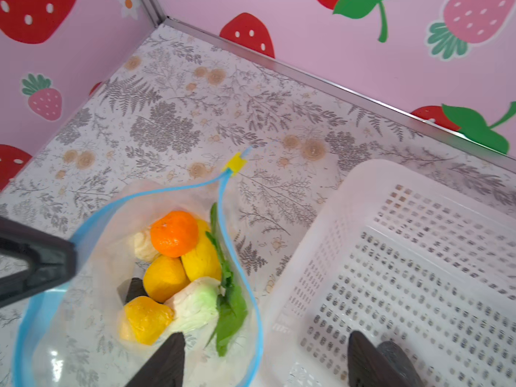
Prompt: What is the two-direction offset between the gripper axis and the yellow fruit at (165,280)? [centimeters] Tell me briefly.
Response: The gripper should go 12.9 cm left and 14.0 cm down.

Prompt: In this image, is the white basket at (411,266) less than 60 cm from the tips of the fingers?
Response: yes

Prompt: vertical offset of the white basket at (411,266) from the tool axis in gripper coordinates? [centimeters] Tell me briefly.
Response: Go 13.2 cm down.

